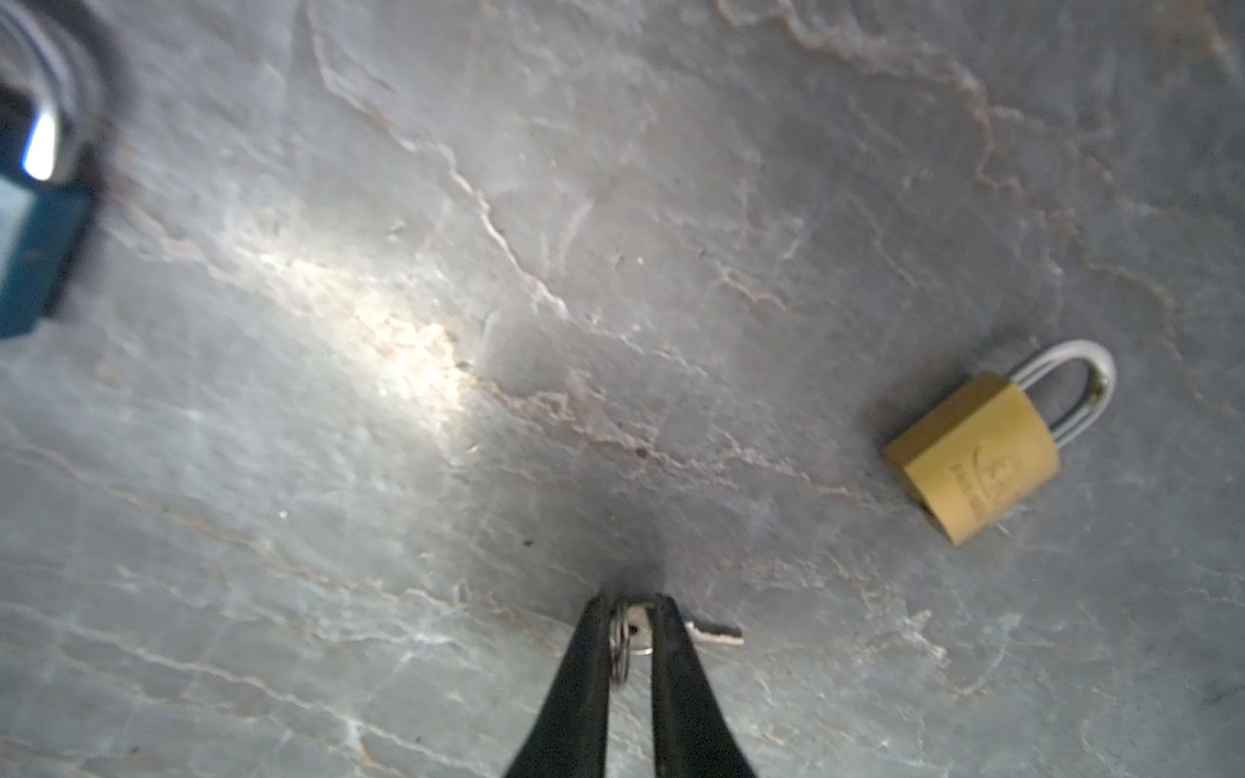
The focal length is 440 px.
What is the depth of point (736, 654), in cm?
10.6
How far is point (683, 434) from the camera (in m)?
0.086
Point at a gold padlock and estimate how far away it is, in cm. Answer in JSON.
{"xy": [974, 458], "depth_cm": 8.1}
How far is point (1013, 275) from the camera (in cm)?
8.2
